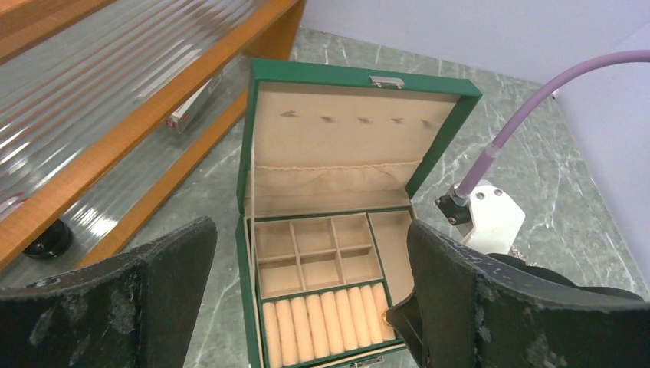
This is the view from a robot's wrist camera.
Can you tell how far pixel column 157, row 340 is from the camera in inches?
=> 3.8 in
How much distance separates the camera from the raised lid at pixel column 337, row 146 in inches?
=> 14.0 in
Please tell me the depth of pixel column 518, row 146 as seen from the camera. Answer in inches.
=> 26.8 in
Give me the depth of pixel column 412, row 100. Answer in inches.
=> 13.1 in
camera to pixel column 530, row 192 distance pls
Answer in inches.
=> 24.8 in
